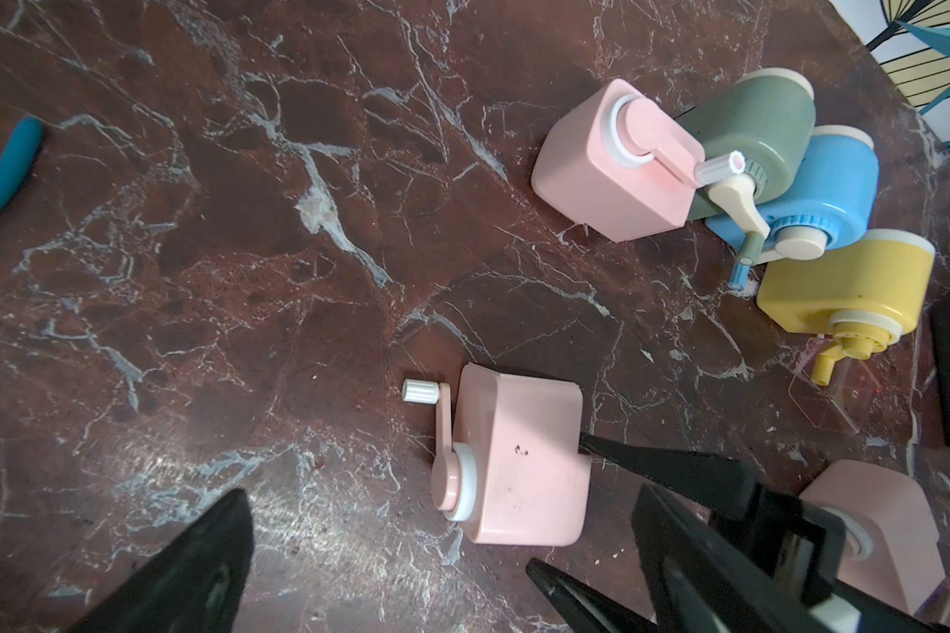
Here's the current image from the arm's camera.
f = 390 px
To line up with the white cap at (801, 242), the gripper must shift right.
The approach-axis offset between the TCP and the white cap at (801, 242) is 18 centimetres.
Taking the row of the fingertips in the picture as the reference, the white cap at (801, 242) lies above it.
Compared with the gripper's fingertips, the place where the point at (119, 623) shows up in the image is lower.
